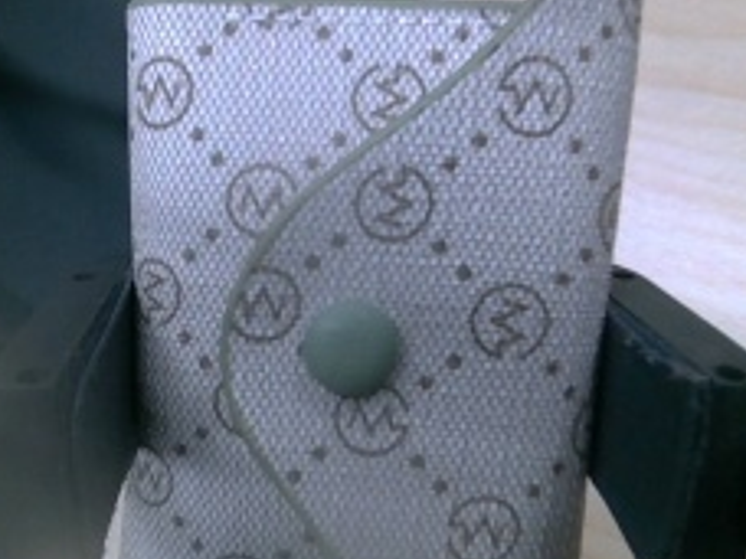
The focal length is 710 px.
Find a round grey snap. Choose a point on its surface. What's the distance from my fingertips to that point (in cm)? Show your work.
Where the fingertips would meet: at (336, 302), depth ≈ 11.2 cm
Round grey snap: at (348, 351), depth ≈ 7.7 cm
Ahead = object depth - fingertip depth = 7.7 - 11.2 = -3.5 cm
Right of the fingertips ≈ -0.1 cm
Down from the fingertips ≈ 0.3 cm
Distance = sqrt(ahead^2 + right^2 + down^2) = sqrt((-3.5)^2 + (-0.1)^2 + 0.3^2) = 3.5 cm
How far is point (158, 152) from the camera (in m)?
0.080
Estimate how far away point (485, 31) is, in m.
0.072
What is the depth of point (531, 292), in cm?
7.7
